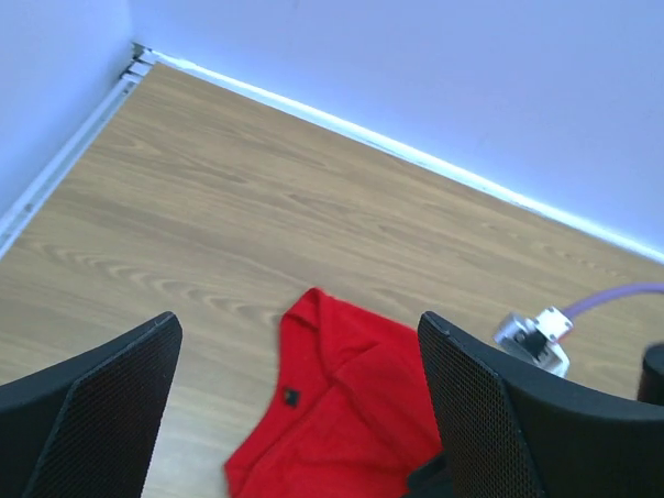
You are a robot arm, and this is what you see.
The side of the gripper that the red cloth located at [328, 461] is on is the right.
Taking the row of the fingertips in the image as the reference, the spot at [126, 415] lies below it.
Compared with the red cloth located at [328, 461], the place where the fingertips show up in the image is higher.
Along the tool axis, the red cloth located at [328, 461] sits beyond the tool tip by 3cm.
